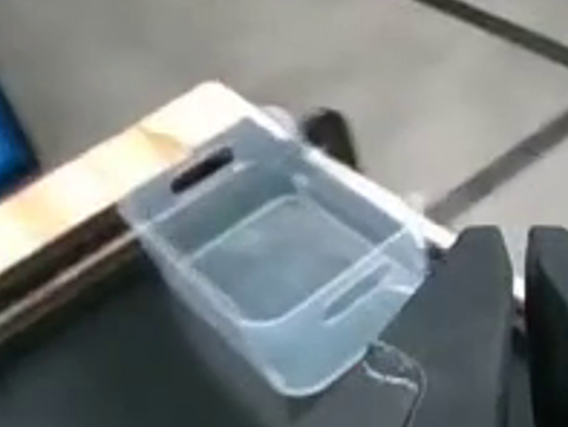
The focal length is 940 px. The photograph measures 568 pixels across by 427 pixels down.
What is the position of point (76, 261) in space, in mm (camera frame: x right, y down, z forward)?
(-155, 34, 767)

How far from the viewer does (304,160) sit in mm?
739

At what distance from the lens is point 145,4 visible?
3.072 meters

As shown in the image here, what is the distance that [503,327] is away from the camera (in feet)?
0.255

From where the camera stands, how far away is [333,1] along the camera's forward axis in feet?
9.125

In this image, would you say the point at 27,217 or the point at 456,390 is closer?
the point at 456,390

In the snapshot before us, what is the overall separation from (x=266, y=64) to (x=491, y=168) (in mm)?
825

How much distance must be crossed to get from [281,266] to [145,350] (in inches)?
4.30

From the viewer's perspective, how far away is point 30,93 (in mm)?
2808

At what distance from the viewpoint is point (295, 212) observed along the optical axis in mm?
749

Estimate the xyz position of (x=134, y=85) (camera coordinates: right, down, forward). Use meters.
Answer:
(-0.406, -0.363, 2.700)

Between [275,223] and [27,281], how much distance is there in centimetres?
19.1

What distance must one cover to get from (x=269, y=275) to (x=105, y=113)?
199.0 centimetres

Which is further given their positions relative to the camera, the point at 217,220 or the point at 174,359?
the point at 217,220

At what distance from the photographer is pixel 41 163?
8.187 ft

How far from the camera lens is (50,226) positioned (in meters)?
0.800

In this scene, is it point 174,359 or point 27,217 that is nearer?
point 174,359

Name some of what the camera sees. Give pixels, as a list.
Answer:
- clear empty bin [281, 266]
